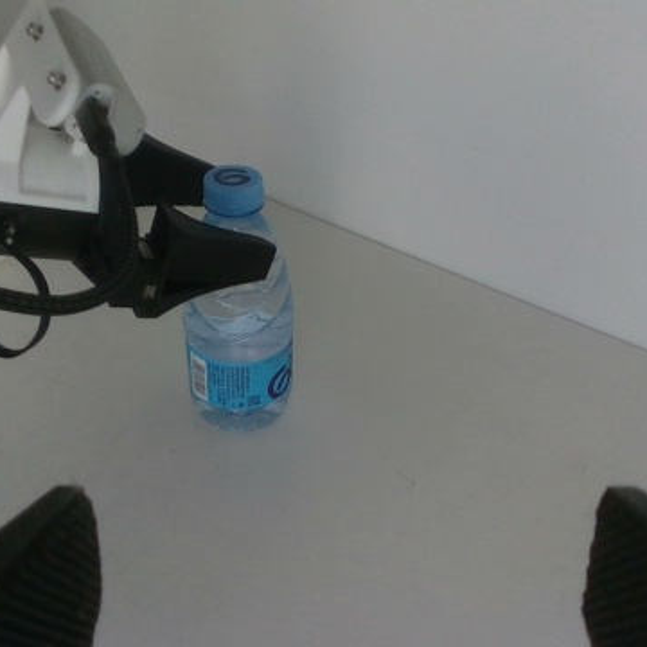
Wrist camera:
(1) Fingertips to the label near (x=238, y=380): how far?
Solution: 35.2 cm.
